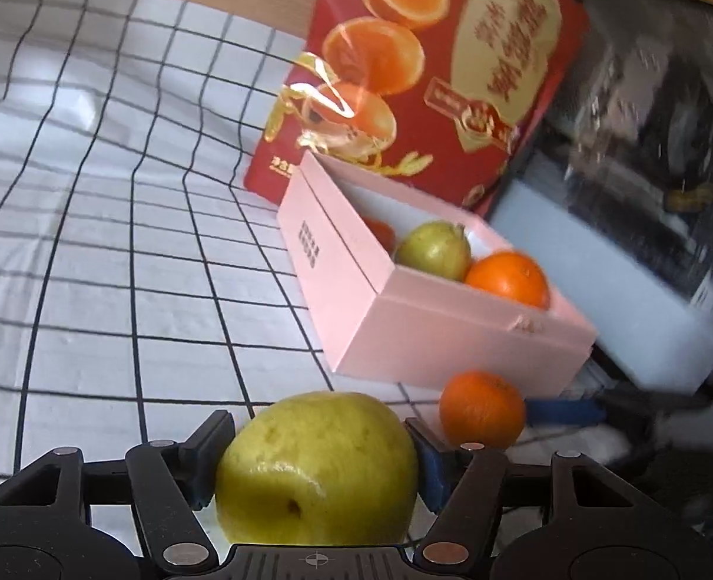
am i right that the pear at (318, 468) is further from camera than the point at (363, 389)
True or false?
False

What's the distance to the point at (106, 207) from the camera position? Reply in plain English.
Measured from the camera, the point at (106, 207) is 10.5 in away.

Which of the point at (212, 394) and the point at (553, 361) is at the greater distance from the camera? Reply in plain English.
Comparing the point at (212, 394) with the point at (553, 361), the object at greater depth is the point at (553, 361).

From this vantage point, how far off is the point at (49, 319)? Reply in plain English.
From the look of it, the point at (49, 319) is 6.3 in from the camera.

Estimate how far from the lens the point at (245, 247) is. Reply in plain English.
The image puts the point at (245, 247) at a depth of 12.0 in.

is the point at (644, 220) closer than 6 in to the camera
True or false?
False

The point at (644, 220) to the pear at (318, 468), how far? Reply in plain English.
The point at (644, 220) and the pear at (318, 468) sit about 16.8 in from each other.

